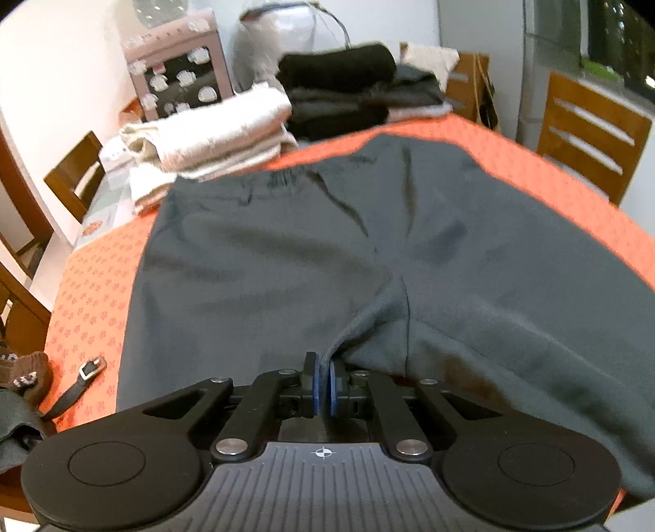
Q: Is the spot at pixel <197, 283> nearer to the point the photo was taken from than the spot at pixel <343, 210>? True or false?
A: True
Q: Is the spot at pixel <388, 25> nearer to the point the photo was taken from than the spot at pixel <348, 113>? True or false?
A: False
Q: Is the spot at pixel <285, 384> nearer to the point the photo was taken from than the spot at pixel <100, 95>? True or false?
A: True
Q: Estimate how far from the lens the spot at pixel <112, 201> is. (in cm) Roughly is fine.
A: About 49 cm
